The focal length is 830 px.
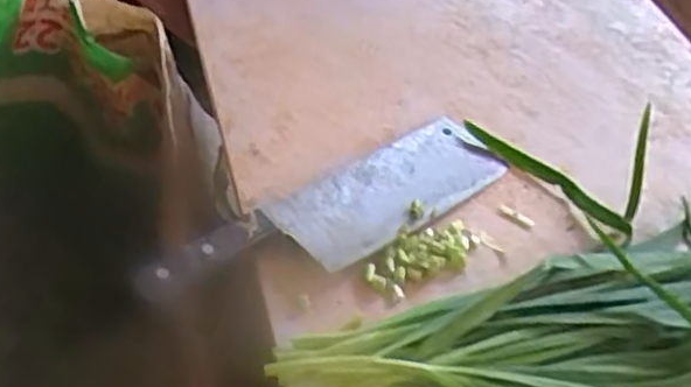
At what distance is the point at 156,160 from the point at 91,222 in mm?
84

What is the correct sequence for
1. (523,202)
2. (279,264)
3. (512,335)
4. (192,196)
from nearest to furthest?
(512,335), (279,264), (523,202), (192,196)

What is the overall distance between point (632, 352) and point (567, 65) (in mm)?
301

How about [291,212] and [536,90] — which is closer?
[291,212]

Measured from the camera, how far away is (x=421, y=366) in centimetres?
41.0

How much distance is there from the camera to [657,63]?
2.202 feet

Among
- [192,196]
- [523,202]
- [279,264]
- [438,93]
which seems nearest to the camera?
[279,264]

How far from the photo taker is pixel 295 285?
485 millimetres

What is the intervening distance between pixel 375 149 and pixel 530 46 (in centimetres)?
20.5

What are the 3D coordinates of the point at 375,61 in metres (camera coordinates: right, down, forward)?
(0.023, -0.102, 0.643)

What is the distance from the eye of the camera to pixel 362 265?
497mm

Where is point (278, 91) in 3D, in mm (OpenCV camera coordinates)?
(-50, -76, 615)

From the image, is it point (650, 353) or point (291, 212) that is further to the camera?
point (291, 212)

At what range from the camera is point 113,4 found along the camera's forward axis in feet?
2.215

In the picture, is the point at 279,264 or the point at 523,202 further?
the point at 523,202

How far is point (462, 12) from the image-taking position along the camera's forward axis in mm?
712

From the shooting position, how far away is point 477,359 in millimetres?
419

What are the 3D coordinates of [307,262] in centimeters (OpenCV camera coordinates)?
(-2.3, 4.2, 49.3)

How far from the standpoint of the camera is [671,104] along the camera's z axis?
0.644m

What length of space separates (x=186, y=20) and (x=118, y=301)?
25.0cm

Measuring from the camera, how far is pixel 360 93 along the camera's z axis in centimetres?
62.7

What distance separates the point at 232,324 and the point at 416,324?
0.165 metres

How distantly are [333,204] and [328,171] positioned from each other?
29 millimetres
